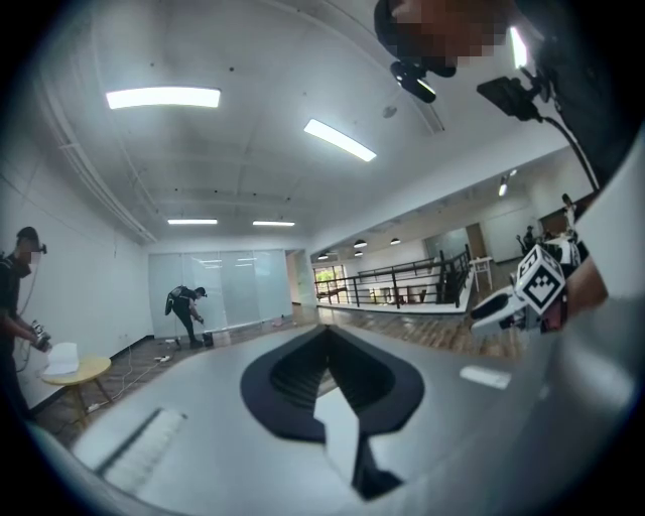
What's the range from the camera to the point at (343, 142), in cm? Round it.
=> 159 centimeters
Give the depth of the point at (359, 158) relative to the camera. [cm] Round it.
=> 290 centimeters
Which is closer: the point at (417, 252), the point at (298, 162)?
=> the point at (298, 162)
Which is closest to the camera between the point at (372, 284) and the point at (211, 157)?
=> the point at (211, 157)
